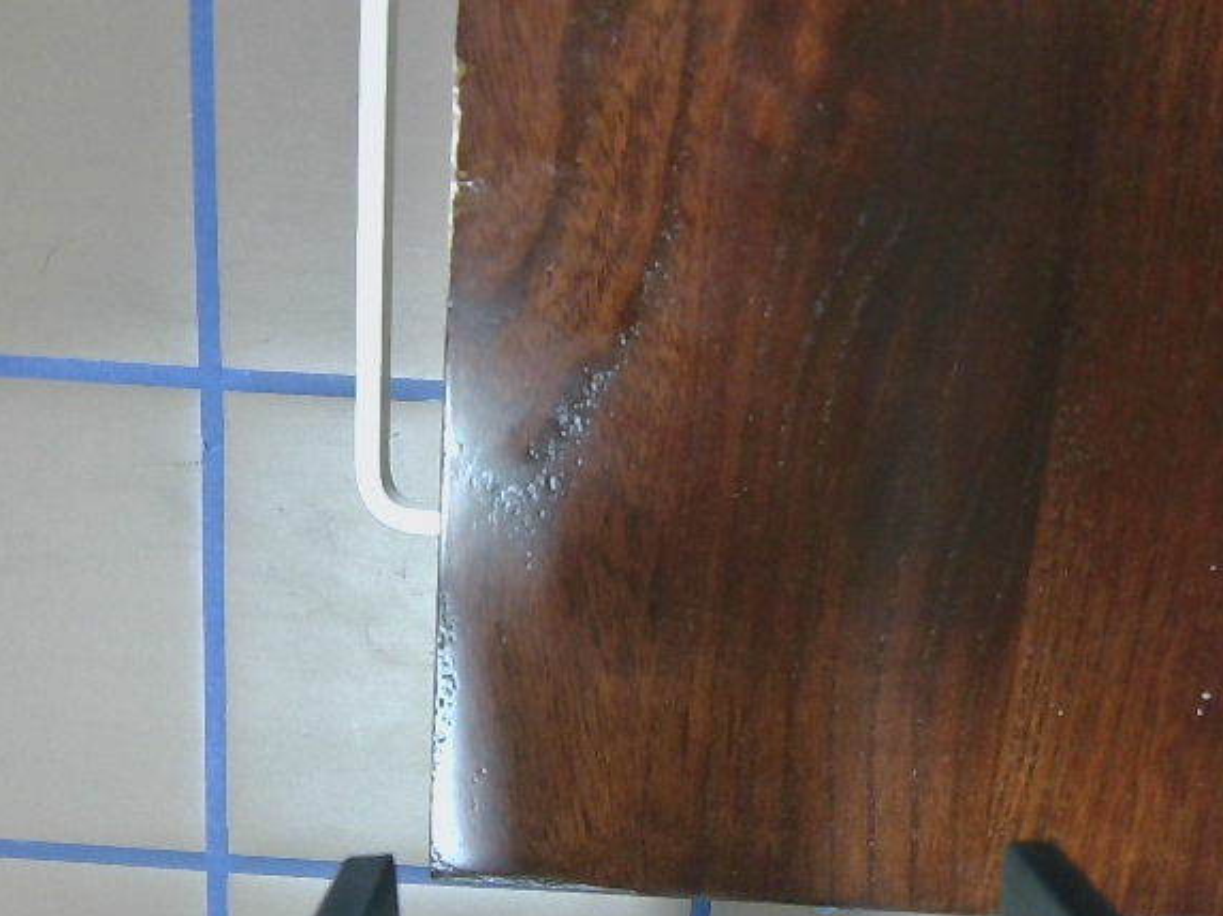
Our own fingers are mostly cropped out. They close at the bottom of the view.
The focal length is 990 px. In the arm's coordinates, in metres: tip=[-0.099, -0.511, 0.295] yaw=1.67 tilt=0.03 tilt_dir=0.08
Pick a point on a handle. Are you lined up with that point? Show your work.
Handle: pixel (378, 321)
Spot straight below the gripper: (667, 690)
Error right in the image ~ -0.086 m
Error up in the image ~ 0.098 m
Image right, in the arm's axes = (cos(yaw), sin(yaw)) = (cos(1.67), sin(1.67)) = (-0.099, 0.995)
Image up, in the arm's axes = (-sin(yaw), cos(yaw)) = (-0.995, -0.099)
Move = error right * image right + error up * image up = -0.086 * (-0.099, 0.995) + 0.098 * (-0.995, -0.099) = (-0.089, -0.095) m
Goal = tip + move = (-0.099, -0.511) + (-0.089, -0.095) = (-0.188, -0.606) m
Distance to move = sqrt((-0.089)**2 + (-0.095)**2) = 0.130 m
Lined up (within 0.02 m)? 0.130 >= 0.02, so no
